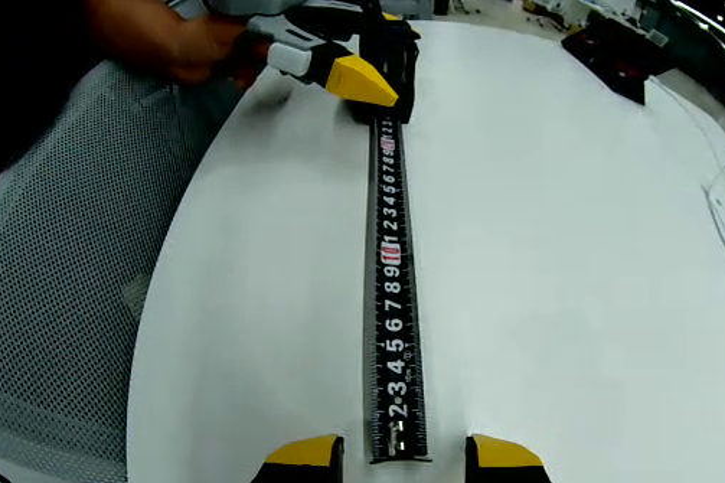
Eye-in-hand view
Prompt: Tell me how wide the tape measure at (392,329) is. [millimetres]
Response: Roughly 23 mm.

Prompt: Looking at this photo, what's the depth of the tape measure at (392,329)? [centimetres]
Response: About 13.9 cm from the camera.

